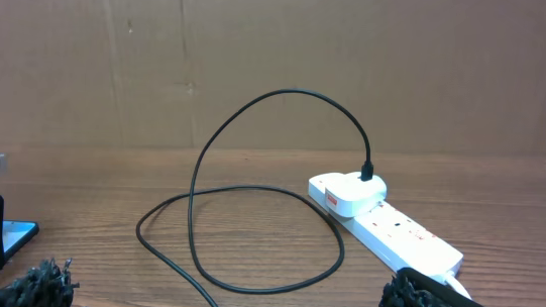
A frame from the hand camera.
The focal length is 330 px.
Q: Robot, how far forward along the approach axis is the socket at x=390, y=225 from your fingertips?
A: The socket at x=390, y=225: 231 millimetres.
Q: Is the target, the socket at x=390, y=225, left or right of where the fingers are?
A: It's right for the socket at x=390, y=225.
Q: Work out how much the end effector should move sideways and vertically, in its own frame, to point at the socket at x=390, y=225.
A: It's 171 millimetres to the right and 142 millimetres down in the gripper's frame.
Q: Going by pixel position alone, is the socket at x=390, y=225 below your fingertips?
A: No.
